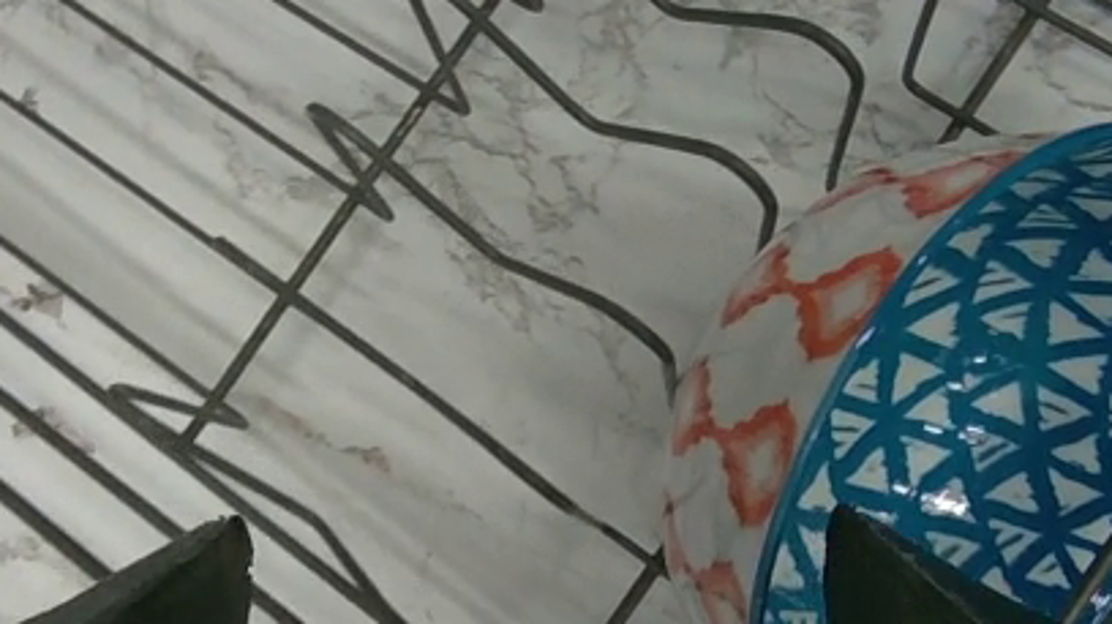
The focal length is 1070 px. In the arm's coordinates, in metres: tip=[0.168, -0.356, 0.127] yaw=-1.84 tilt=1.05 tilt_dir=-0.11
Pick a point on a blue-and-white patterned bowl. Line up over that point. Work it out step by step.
Blue-and-white patterned bowl: pixel (971, 350)
Where the gripper would land: (661, 554)
Gap right in the image ≈ 0.068 m
Gap up in the image ≈ 0.039 m
Image right, in the arm's axes = (cos(yaw), sin(yaw)) = (cos(-1.84), sin(-1.84)) = (-0.266, -0.964)
Image up, in the arm's axes = (-sin(yaw), cos(yaw)) = (0.964, -0.266)
Move = gap right × image right + gap up × image up = 0.068 × (-0.266, -0.964) + 0.039 × (0.964, -0.266) = (0.020, -0.076) m
Goal = tip + move = (0.168, -0.356) + (0.020, -0.076) = (0.188, -0.432) m
Length of the move = √(0.020² + (-0.076)²) = 0.079 m
Lined up before the move (within 0.02 m)? 0.079 ≥ 0.02, so no
